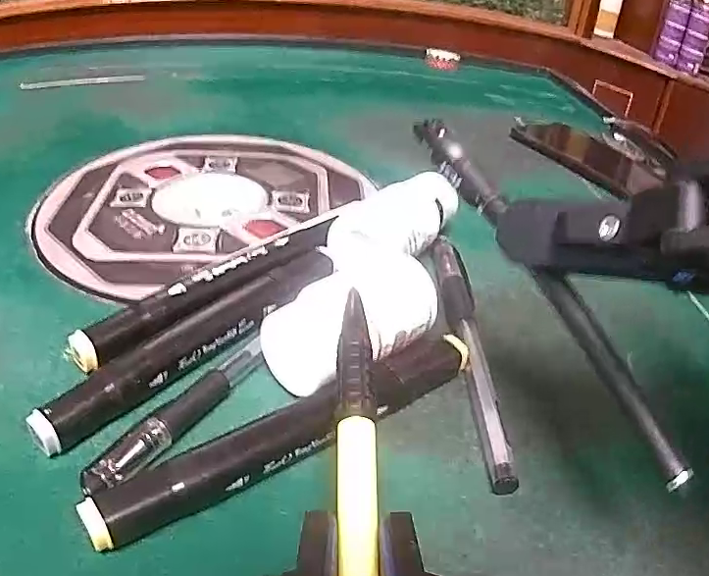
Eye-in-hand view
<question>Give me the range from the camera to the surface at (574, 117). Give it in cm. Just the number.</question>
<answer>58.2</answer>
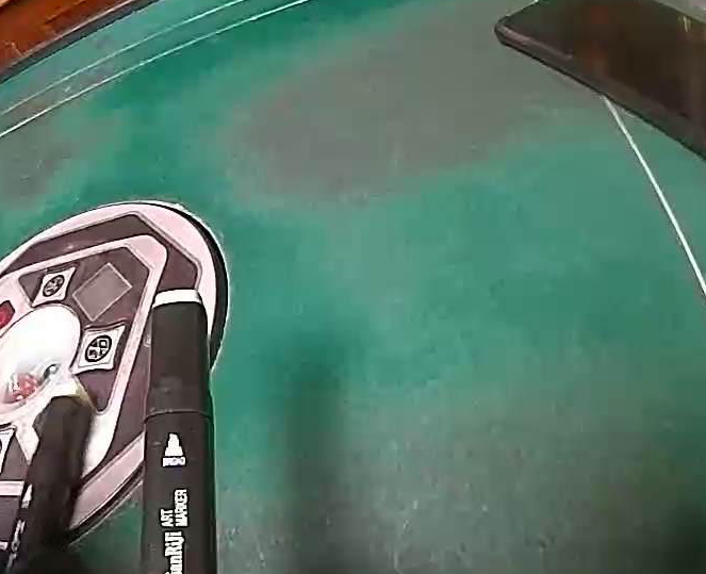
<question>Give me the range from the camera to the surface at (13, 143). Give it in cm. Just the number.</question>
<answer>43.8</answer>
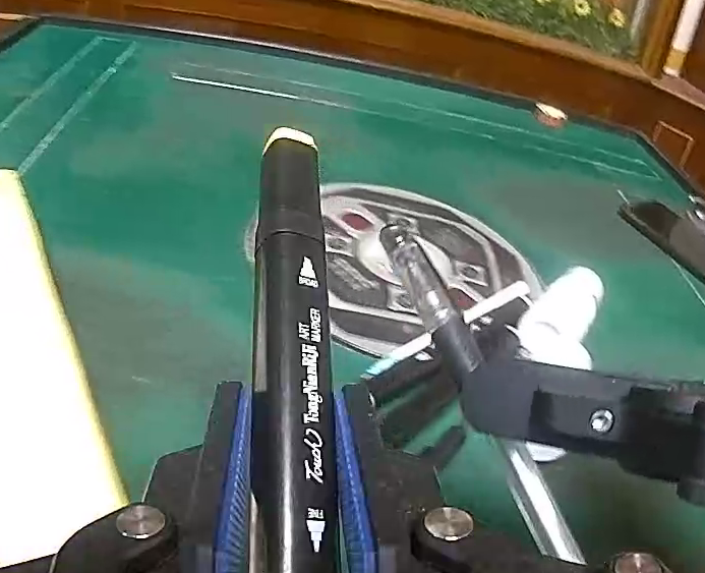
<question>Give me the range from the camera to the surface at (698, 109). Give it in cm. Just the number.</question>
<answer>136.4</answer>
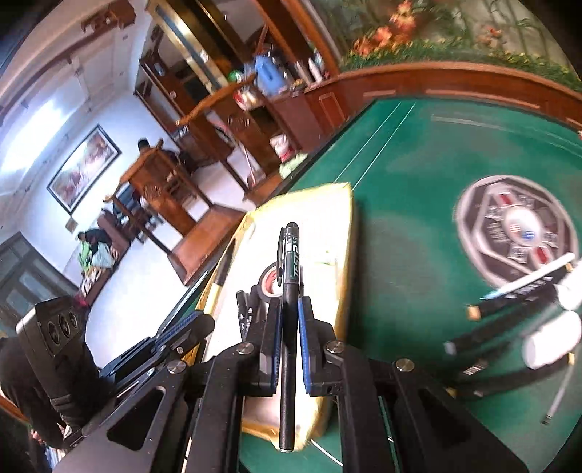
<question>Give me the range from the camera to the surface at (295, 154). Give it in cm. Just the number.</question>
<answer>111.0</answer>
